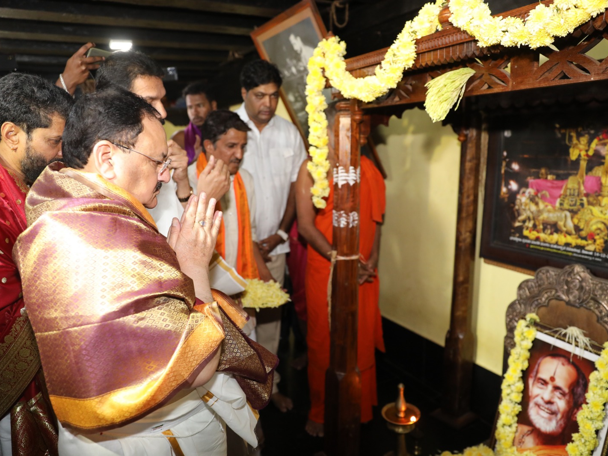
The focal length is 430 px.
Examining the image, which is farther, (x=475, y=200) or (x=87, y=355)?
(x=475, y=200)

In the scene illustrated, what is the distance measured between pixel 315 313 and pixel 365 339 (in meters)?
0.44

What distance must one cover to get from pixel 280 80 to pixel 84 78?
1634mm

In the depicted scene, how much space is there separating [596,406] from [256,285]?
2.13m

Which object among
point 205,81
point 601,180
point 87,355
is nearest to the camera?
point 87,355

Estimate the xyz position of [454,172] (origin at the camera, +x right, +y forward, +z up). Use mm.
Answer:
(1204, 3476, 446)

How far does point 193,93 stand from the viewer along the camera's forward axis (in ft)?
16.2

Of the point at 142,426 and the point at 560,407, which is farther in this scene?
the point at 560,407

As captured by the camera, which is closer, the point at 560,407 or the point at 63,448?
the point at 63,448

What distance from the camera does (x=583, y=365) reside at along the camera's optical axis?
247cm

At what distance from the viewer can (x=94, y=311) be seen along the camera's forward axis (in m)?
1.23

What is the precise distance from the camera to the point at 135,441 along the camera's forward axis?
59.7 inches

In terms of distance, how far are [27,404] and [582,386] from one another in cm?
287

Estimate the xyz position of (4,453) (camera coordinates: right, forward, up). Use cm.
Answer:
(-136, 198, -103)

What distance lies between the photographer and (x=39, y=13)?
3478 mm

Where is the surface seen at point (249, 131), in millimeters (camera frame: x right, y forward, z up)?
(-491, 3933, 869)

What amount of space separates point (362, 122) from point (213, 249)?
1.39m

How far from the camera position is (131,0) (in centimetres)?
330

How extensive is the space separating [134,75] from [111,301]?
1.42m

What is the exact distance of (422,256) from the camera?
153 inches

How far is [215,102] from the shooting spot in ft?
17.2

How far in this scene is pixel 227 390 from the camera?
169cm

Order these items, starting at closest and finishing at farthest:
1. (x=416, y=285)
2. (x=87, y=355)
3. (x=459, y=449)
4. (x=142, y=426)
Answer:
(x=87, y=355) < (x=142, y=426) < (x=459, y=449) < (x=416, y=285)
